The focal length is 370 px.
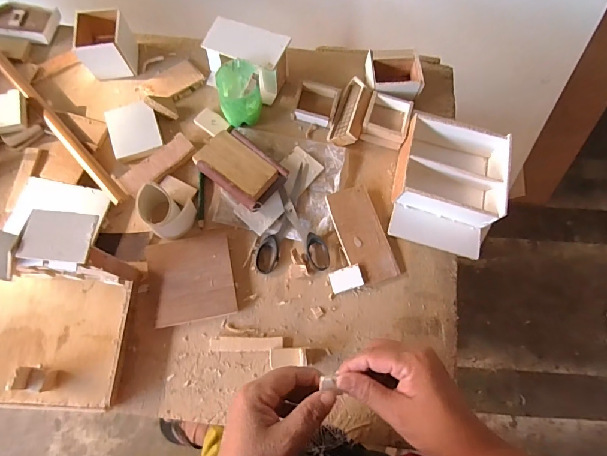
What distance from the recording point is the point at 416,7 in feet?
2.910

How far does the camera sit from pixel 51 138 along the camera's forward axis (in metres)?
0.514

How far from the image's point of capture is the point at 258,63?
0.487 metres

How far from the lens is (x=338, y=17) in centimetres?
90.0

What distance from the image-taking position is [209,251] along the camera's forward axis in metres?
0.458

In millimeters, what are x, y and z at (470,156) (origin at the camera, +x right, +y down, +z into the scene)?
(236, -101, 531)

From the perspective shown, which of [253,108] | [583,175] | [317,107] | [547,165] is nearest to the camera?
[253,108]

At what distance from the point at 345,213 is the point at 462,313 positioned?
1.000 metres

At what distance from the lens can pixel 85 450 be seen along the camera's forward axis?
3.631ft

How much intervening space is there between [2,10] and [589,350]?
5.896 feet

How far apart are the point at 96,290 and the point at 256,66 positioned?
13.54 inches

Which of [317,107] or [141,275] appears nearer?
[141,275]

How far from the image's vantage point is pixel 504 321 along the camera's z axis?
130.6 centimetres

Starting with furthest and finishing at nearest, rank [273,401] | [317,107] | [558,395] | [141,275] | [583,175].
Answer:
[583,175] → [558,395] → [317,107] → [141,275] → [273,401]

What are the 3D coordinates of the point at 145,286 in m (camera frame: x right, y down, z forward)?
(-0.195, 0.072, 0.448)

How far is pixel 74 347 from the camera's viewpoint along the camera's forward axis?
1.320 ft

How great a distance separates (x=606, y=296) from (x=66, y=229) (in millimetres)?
1737

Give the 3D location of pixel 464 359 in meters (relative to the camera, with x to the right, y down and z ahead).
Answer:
(0.542, 0.442, 1.265)

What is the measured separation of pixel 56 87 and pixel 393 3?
751 mm

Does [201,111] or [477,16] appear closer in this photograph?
[201,111]

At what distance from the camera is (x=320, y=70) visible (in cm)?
56.9

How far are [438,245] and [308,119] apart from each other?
0.250 meters

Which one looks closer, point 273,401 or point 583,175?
point 273,401
